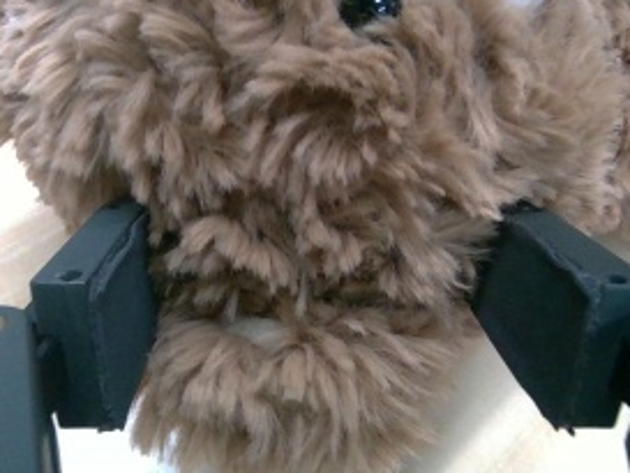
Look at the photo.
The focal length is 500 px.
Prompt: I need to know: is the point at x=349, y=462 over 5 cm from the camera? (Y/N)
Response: Y

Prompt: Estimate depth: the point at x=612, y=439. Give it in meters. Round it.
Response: Looks like 0.14 m.

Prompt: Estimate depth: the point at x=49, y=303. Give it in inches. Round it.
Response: That's 3 in.

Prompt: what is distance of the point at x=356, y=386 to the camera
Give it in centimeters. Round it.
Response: Roughly 9 cm.

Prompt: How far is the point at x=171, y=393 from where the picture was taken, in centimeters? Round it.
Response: It's 9 cm away.

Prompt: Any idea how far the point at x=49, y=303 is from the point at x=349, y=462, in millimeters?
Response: About 59 mm apart.

